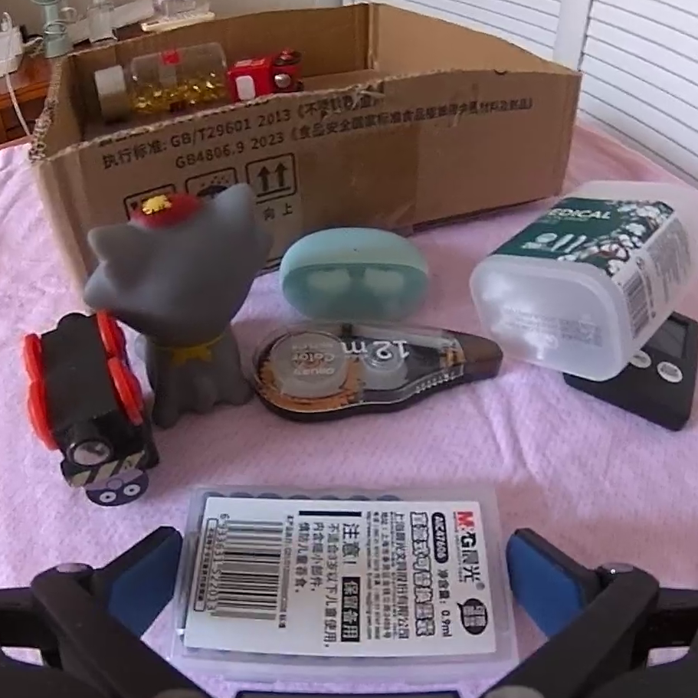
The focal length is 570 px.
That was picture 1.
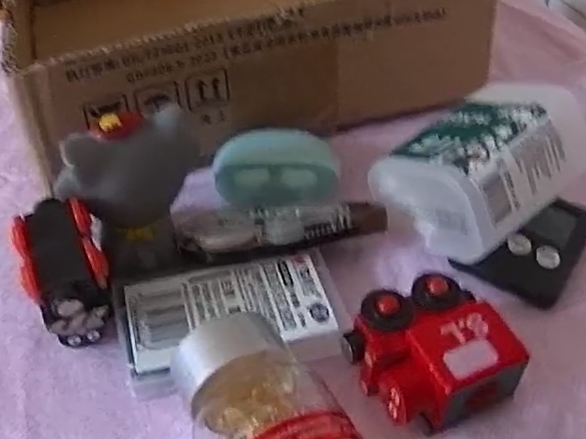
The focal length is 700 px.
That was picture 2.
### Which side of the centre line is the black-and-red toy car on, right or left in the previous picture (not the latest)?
Left

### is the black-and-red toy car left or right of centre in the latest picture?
Right

